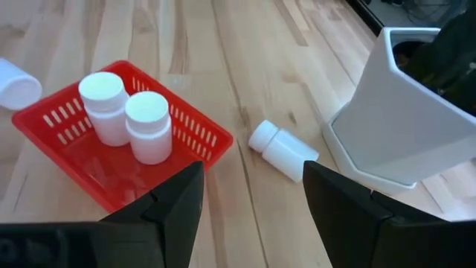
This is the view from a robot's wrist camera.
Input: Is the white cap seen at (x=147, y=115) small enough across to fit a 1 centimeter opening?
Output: No.
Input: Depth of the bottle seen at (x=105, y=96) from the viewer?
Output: 20.4 centimeters or so.
